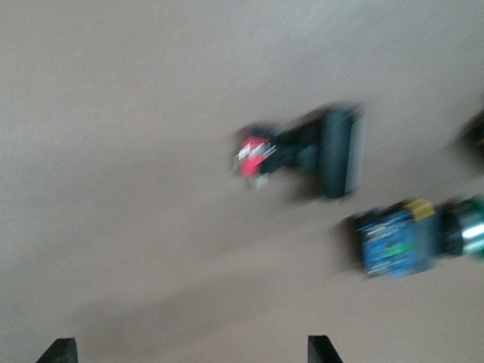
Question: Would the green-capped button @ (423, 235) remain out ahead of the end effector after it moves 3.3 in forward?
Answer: no

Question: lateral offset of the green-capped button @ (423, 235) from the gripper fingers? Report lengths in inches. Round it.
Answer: 5 in to the right, roughly.

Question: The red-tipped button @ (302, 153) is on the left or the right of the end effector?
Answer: I'm going with right.

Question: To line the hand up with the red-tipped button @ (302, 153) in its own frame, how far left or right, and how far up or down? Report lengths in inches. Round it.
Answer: Go 2 in to the right and 3 in up.

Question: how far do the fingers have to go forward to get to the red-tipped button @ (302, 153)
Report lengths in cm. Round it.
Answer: 6 cm forward.

